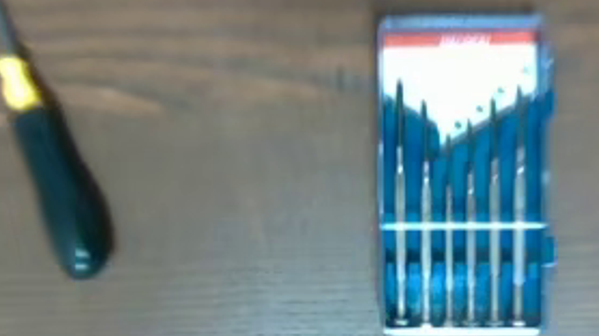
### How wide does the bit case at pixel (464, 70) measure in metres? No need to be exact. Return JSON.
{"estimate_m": 0.07}

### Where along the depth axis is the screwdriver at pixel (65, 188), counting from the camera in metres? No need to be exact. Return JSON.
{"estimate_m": 0.29}

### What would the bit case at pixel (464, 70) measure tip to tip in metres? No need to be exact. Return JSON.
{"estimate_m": 0.14}

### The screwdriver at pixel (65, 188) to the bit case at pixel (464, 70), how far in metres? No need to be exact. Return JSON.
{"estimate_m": 0.18}

